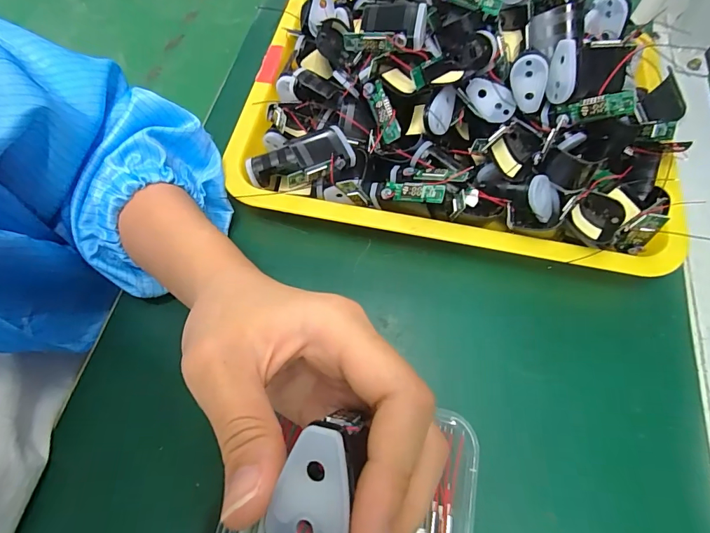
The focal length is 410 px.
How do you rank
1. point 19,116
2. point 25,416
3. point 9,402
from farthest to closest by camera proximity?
point 25,416 → point 9,402 → point 19,116

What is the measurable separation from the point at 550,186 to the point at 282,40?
0.252 m

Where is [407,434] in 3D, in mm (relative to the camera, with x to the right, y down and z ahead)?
(15, 47, 114)

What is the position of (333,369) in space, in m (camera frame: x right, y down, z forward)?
(-0.007, 0.035, 0.138)

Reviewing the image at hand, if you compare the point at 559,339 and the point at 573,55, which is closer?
the point at 573,55

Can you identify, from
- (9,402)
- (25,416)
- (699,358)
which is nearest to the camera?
(9,402)

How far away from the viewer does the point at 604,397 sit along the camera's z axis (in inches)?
10.46

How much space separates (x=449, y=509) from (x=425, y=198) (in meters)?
0.176

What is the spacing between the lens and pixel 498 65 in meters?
0.285

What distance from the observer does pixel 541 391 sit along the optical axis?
10.54 inches

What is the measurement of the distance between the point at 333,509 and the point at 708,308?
314 millimetres

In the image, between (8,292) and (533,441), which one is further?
(533,441)

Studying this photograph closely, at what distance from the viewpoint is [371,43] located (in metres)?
0.274

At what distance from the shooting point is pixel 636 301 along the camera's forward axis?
0.292 m

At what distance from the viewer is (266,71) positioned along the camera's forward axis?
0.341 m

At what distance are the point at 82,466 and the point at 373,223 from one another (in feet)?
0.784

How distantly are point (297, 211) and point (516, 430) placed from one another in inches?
7.98

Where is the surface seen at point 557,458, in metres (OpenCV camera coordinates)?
(0.125, 0.118, 0.251)

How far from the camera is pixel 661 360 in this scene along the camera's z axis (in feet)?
0.906

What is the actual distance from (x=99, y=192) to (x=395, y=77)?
8.19 inches

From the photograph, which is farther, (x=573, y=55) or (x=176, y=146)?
(x=176, y=146)

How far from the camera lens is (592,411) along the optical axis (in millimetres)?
262

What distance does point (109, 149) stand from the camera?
248 mm
